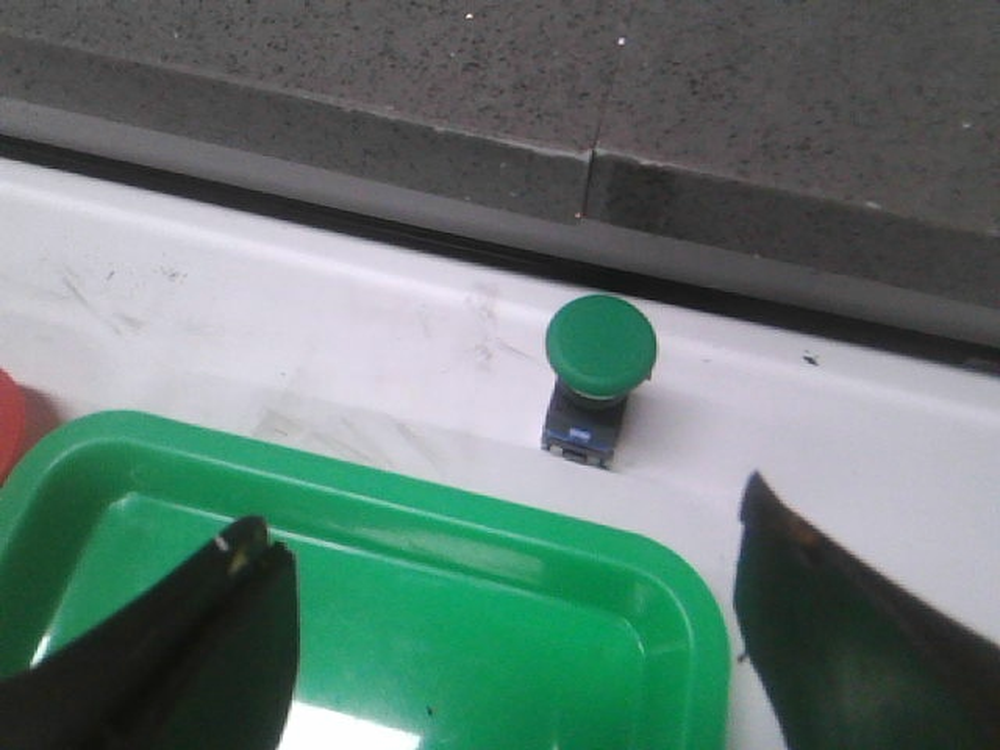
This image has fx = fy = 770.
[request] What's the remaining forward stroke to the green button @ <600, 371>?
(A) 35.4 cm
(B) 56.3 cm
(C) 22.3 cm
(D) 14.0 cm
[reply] D
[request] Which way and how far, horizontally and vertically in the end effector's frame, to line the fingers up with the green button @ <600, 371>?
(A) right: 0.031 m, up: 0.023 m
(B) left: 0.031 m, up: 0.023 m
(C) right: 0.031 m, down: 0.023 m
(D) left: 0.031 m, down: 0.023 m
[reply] C
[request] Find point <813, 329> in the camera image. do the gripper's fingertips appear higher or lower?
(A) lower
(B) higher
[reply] A
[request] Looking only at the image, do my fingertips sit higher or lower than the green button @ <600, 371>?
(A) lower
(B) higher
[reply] A
